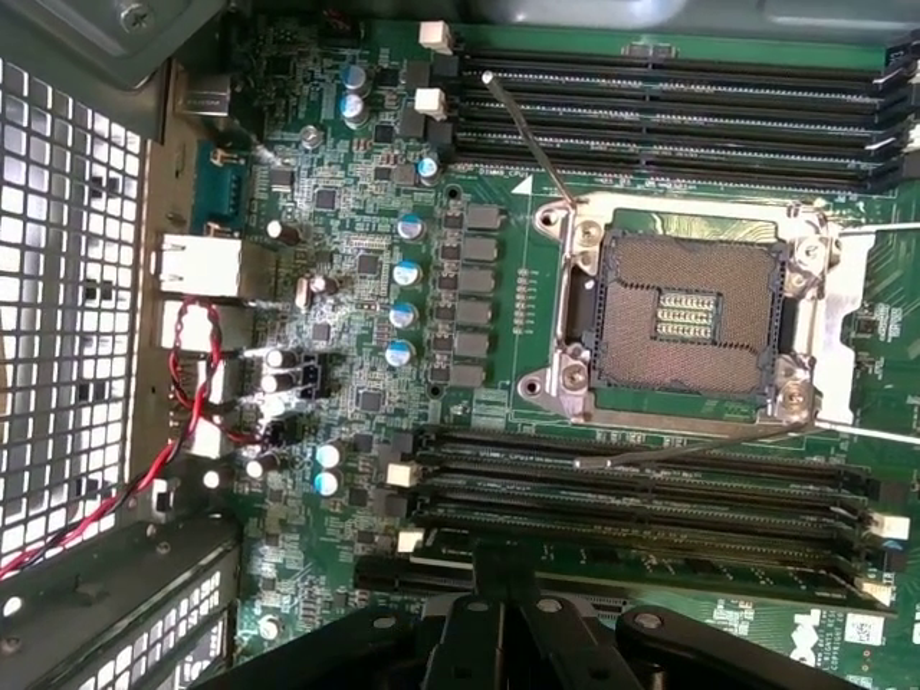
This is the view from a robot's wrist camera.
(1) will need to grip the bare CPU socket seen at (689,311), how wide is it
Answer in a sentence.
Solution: It measures about 59 mm.
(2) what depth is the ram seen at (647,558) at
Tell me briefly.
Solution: About 181 mm from the camera.
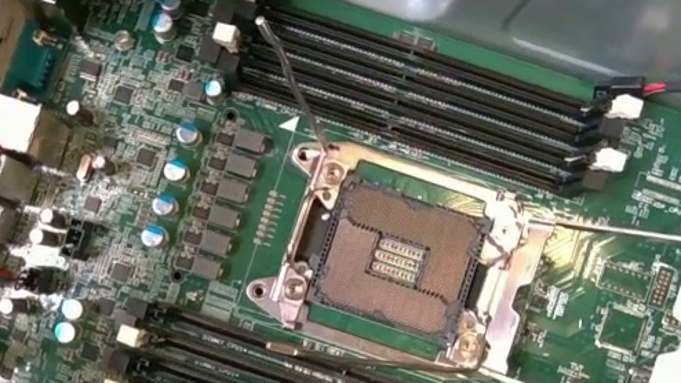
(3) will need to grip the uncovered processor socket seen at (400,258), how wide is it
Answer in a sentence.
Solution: It measures about 58 mm.
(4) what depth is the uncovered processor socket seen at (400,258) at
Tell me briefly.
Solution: About 211 mm from the camera.
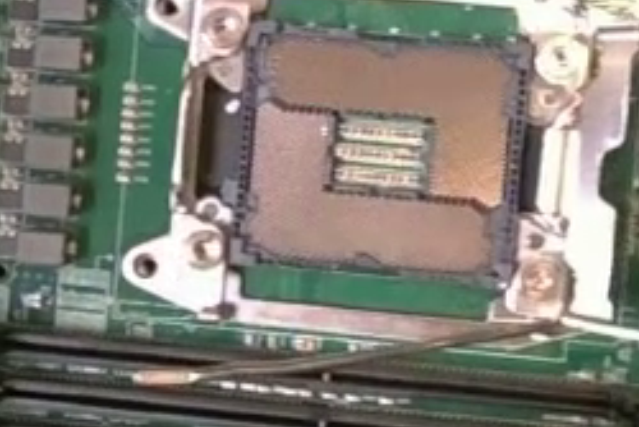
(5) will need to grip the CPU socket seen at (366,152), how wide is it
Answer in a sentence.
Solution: It measures about 58 mm.
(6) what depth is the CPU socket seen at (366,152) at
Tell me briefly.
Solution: About 213 mm from the camera.
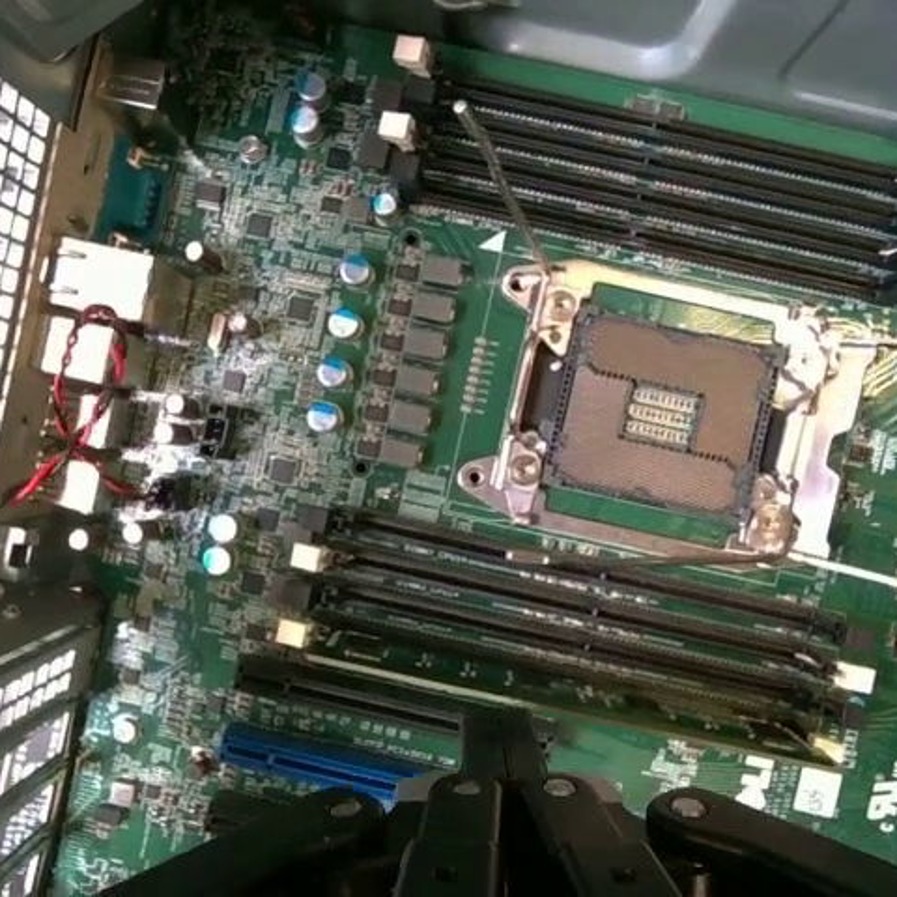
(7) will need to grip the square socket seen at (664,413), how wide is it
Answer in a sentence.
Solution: It measures about 58 mm.
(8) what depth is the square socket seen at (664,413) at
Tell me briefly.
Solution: About 207 mm from the camera.
